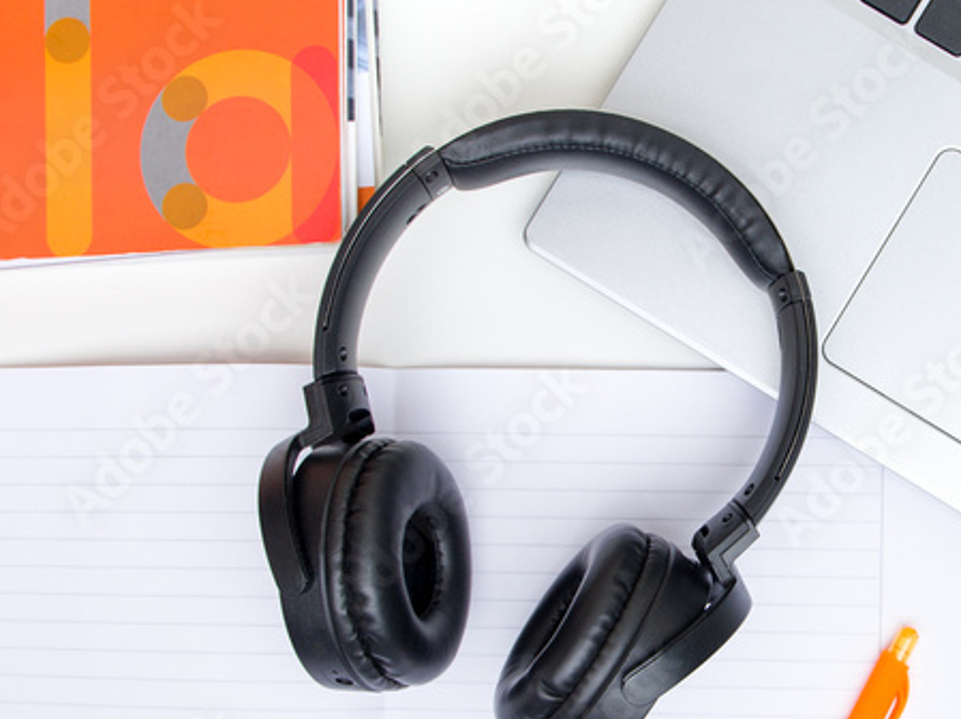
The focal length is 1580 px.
1. Say the depth of the headphone ear cup at pixel (596, 647). Give it in millimeters.
464 millimeters.
2. Determine whether the headphone headband is located at a distance greater than 300 millimeters from the camera.
Yes.
3. Depth reading at the black headphones? Give it in millimeters.
480 millimeters.
4. i need the depth for pixel (917, 598)
Give it in millimeters.
530 millimeters.
5. Quick one: depth of pixel (260, 73)? Give it in millimeters.
547 millimeters.
6. Find the distance between pixel (131, 110) and the camera. Give it in millimeters.
552 millimeters.
